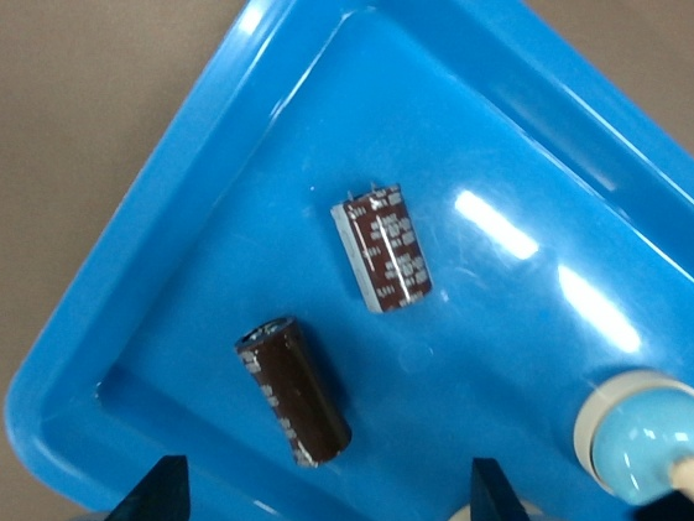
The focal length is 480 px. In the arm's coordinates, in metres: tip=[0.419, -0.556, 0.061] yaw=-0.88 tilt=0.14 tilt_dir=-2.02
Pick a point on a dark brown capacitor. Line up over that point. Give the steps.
Dark brown capacitor: pixel (293, 390)
Going straight down, the gripper lands at: (330, 429)
Gap right in the picture ≈ -0.014 m
Gap up in the picture ≈ 0.019 m
Picture right, in the arm's axes = (cos(yaw), sin(yaw)) = (cos(-0.88), sin(-0.88)) = (0.637, -0.771)
Picture up, in the arm's axes = (-sin(yaw), cos(yaw)) = (0.771, 0.637)
Move = gap right × picture right + gap up × picture up = -0.014 × (0.637, -0.771) + 0.019 × (0.771, 0.637) = (0.006, 0.023) m
New position = tip + move = (0.419, -0.556) + (0.006, 0.023) = (0.425, -0.533) m
Distance to move = √(0.006² + 0.023²) = 0.024 m
Lined up before the move (within 0.02 m)? 0.024 ≥ 0.02, so no
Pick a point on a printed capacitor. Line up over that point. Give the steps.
Printed capacitor: pixel (382, 246)
Going straight down, the gripper lands at: (330, 429)
Gap right in the picture ≈ 0.023 m
Gap up in the picture ≈ 0.077 m
Picture right, in the arm's axes = (cos(yaw), sin(yaw)) = (cos(-0.88), sin(-0.88)) = (0.637, -0.771)
Picture up, in the arm's axes = (-sin(yaw), cos(yaw)) = (0.771, 0.637)
Move = gap right × picture right + gap up × picture up = 0.023 × (0.637, -0.771) + 0.077 × (0.771, 0.637) = (0.074, 0.031) m
New position = tip + move = (0.419, -0.556) + (0.074, 0.031) = (0.493, -0.525) m
Distance to move = √(0.074² + 0.031²) = 0.080 m
Lined up before the move (within 0.02 m)? 0.080 ≥ 0.02, so no
